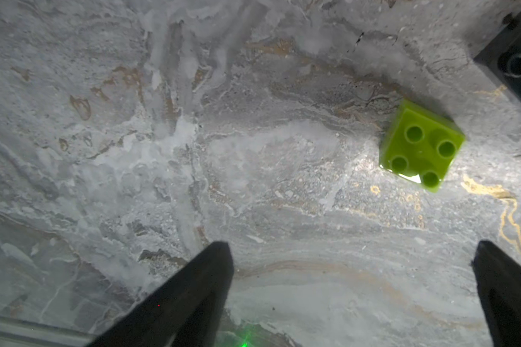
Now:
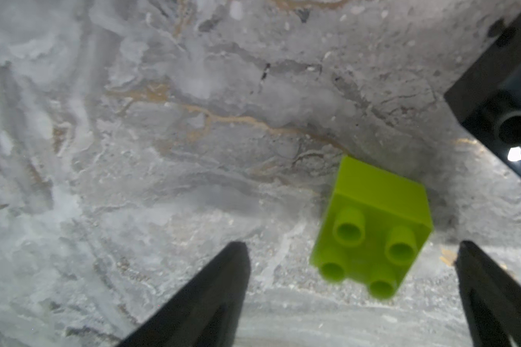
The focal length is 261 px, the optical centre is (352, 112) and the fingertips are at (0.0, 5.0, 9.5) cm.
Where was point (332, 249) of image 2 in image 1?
[401, 146]
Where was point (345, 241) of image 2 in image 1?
[411, 140]
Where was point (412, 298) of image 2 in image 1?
[439, 221]
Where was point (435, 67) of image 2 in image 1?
[469, 40]
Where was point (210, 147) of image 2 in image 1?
[309, 89]
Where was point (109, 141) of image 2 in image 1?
[236, 81]
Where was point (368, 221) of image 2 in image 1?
[427, 127]
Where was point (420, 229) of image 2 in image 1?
[457, 138]
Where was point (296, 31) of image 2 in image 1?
[384, 12]
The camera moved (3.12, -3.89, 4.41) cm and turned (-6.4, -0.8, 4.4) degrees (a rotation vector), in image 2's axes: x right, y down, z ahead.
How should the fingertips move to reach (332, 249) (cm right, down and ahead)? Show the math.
In image 1: (401, 146)
Lens distortion: small
Corrected for the turn = (401, 146) rotated by (6.4, 0.8, -4.4) degrees = (406, 113)
Parallax in y = 113 - 249 = -136 px
Pixels from centre = 113 - 112 = 1 px
Depth = (focal length * move down - pixels from centre * move ahead) / parallax = (261 * (-3.89) - 1 * 4.41) / (-136) = (-1015.29 - 4.41) / (-136) = -1019.7 / (-136) = 7.5 cm
Right of the camera ≈ -0.6 cm
Down from the camera ≈ 3.7 cm
Offset = (right, down, depth) - fingertips = (-0.6, 3.7, 7.5) - (0.0, 5.0, 9.5) = (-0.6, -1.3, -2.0) cm
Is that point where the fingertips would close? no
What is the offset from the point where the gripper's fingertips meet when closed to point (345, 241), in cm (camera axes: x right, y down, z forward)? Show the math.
In image 1: (411, 140)
Lens distortion: small
Corrected for the turn = (411, 140) rotated by (6.4, 0.8, -4.4) degrees = (415, 106)
Parallax in y = 106 - 241 = -135 px
Pixels from centre = 106 - 112 = -6 px
Depth = (focal length * move down - pixels from centre * move ahead) / parallax = (261 * (-3.89) - (-6) * 4.41) / (-135) = (-1015.29 - (-26.46)) / (-135) = -988.83 / (-135) = 7.3 cm
Right of the camera ≈ -0.2 cm
Down from the camera ≈ 3.4 cm
Offset = (right, down, depth) - fingertips = (-0.2, 3.4, 7.3) - (0.0, 5.0, 9.5) = (-0.2, -1.6, -2.2) cm
Is that point where the fingertips would close? no
